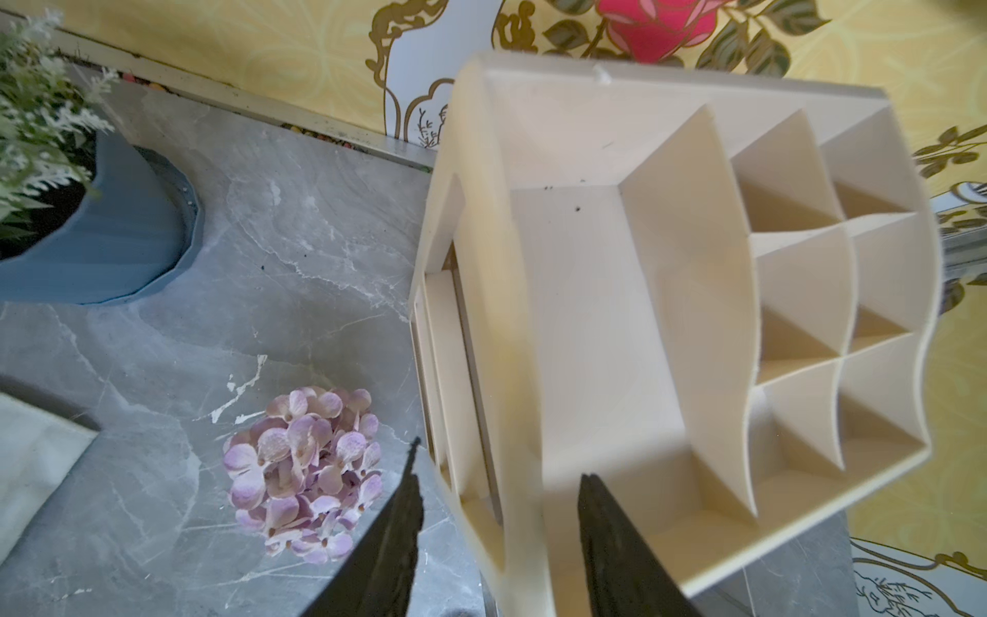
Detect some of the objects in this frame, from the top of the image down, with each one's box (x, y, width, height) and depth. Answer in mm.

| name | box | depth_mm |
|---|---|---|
| blue flower pot | [0, 132, 201, 172] | 227 |
| purple flower | [223, 387, 160, 177] | 208 |

